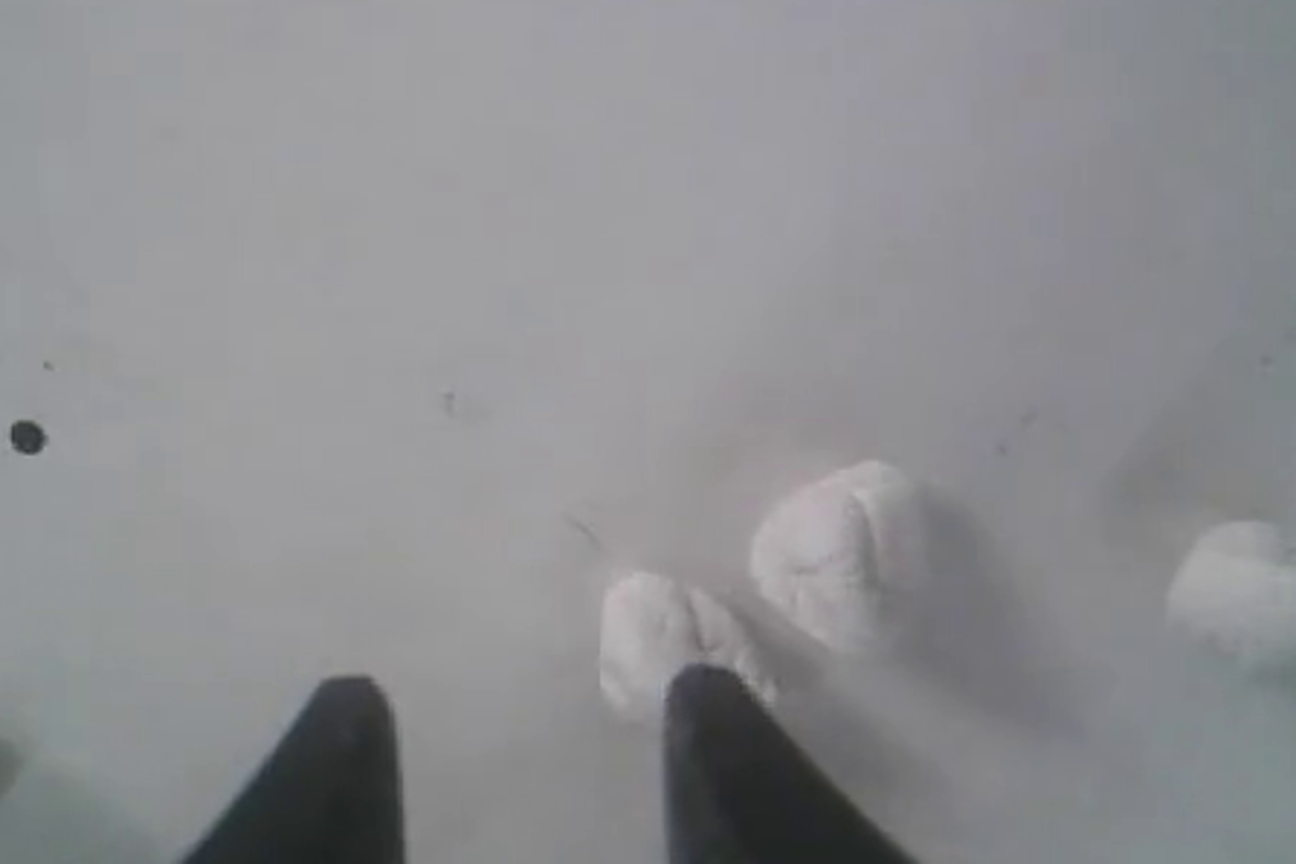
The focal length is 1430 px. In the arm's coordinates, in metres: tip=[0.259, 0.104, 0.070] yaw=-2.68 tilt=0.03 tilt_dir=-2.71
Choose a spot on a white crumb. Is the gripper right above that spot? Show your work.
White crumb: pixel (659, 636)
Spot straight below the gripper: (495, 501)
Gap right in the image: about 0.022 m
Gap up in the image: about -0.017 m
Image right, in the arm's axes = (cos(yaw), sin(yaw)) = (cos(-2.68), sin(-2.68)) = (-0.895, -0.445)
Image up, in the arm's axes = (-sin(yaw), cos(yaw)) = (0.445, -0.895)
Move = gap right * image right + gap up * image up = 0.022 * (-0.895, -0.445) + (-0.017) * (0.445, -0.895) = (-0.027, 0.005) m
Goal = tip + move = (0.259, 0.104) + (-0.027, 0.005) = (0.232, 0.109) m
Length of the move = sqrt((-0.027)^2 + 0.005^2) = 0.027 m
Lined up (within 0.02 m)? 0.027 >= 0.02, so no
